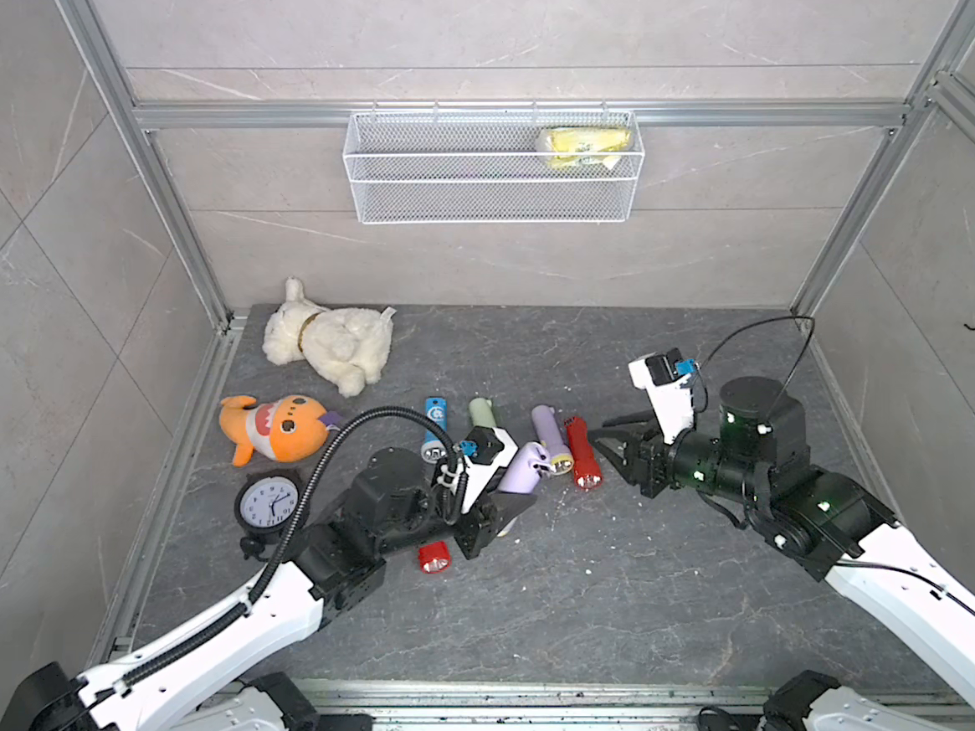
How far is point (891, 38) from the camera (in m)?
0.870
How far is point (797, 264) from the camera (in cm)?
118.0
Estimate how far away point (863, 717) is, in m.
0.593
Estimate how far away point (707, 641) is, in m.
0.834
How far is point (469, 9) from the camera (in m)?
0.832
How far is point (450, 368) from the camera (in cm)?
114.0
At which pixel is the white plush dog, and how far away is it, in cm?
(349, 348), 103.7 cm
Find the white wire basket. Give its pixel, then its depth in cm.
(536, 165), 91.5 cm
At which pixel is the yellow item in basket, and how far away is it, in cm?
(563, 148), 87.1 cm
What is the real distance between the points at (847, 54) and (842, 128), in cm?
11.7
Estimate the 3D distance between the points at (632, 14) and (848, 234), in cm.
57.3
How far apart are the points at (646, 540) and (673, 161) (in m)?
0.613
